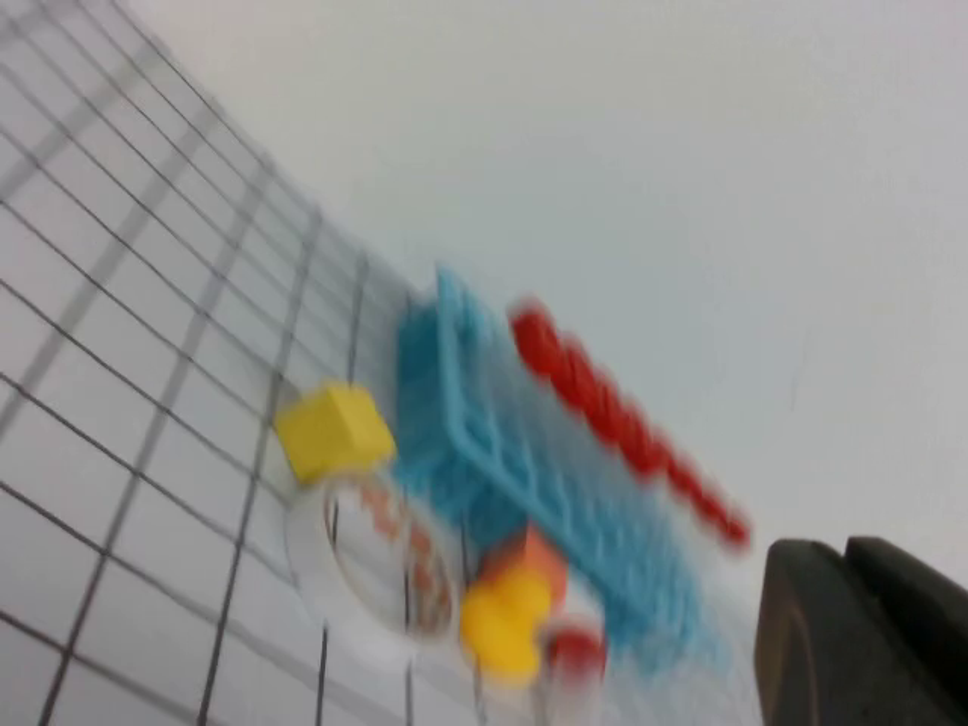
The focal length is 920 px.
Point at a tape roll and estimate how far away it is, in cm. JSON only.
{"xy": [330, 578], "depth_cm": 35.9}
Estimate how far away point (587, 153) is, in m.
0.606
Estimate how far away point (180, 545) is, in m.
0.328
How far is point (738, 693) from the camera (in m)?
0.779
